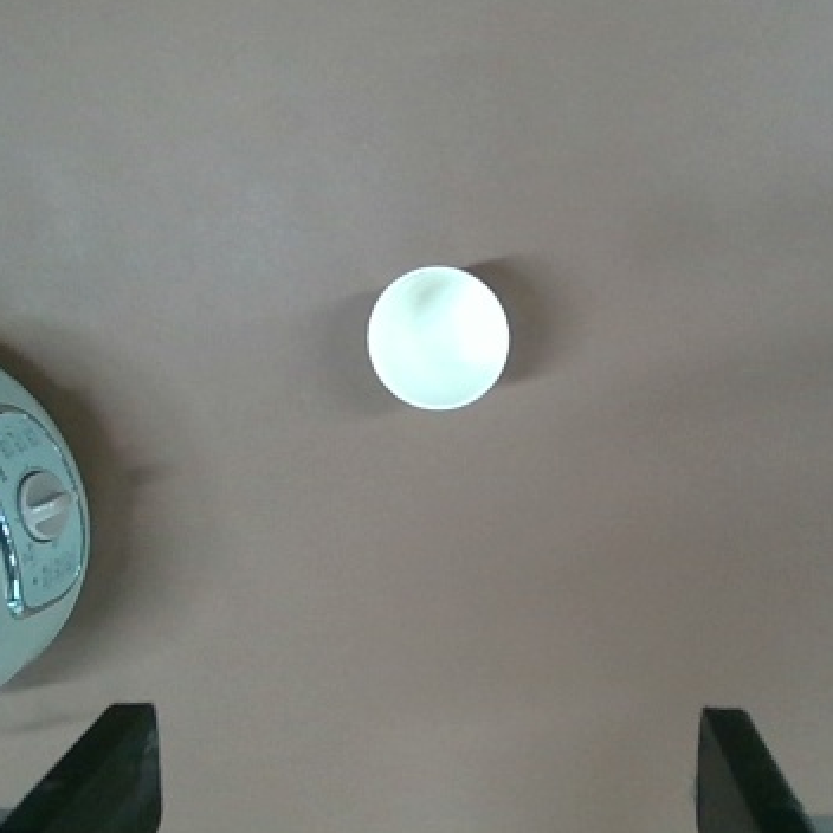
Q: Determine the physical width of the white cup. Use a full sentence.
A: From the image, the width of the white cup is estimated at 8.0 centimetres.
